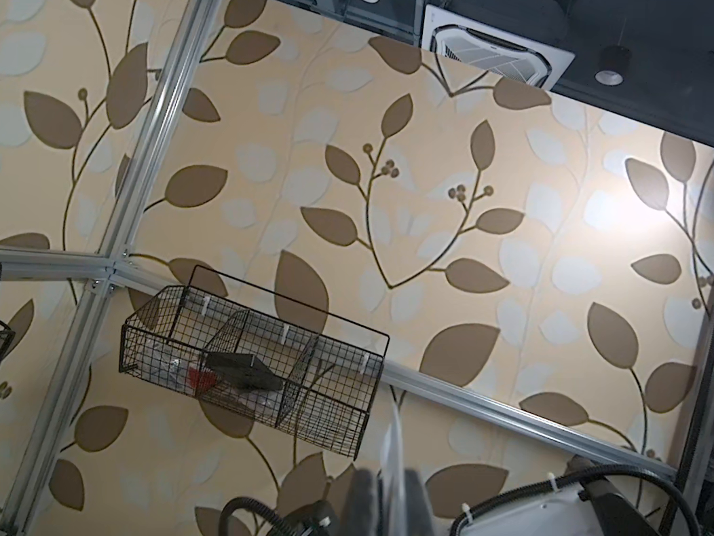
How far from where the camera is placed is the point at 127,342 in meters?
0.67

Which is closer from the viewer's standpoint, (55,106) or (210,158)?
(55,106)

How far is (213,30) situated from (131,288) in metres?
0.46

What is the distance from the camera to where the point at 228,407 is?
2.320ft

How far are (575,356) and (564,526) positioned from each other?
0.39 m

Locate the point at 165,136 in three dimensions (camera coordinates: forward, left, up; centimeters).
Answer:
(82.4, 34.0, 22.3)

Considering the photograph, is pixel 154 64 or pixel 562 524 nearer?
pixel 562 524

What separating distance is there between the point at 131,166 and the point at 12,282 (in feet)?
0.82

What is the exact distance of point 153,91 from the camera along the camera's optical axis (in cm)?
80.3

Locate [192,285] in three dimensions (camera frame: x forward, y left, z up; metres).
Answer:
(0.823, 0.285, -0.026)

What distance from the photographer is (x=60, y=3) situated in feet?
1.88

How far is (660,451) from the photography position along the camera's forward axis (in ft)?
2.47

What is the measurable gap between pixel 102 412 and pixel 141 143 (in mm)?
447

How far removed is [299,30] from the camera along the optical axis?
2.687ft

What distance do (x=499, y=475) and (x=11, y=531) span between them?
0.81m

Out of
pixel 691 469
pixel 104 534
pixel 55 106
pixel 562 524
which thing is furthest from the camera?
pixel 104 534

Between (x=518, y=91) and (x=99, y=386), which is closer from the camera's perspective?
(x=518, y=91)

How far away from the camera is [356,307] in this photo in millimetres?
804

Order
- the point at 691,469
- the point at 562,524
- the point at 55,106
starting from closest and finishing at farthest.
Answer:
1. the point at 562,524
2. the point at 55,106
3. the point at 691,469

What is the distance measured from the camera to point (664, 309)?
757mm

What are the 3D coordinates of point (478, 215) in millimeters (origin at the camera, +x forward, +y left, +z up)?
(786, -216, 88)

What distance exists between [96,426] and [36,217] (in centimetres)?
37.3

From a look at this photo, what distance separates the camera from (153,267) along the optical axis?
2.736ft
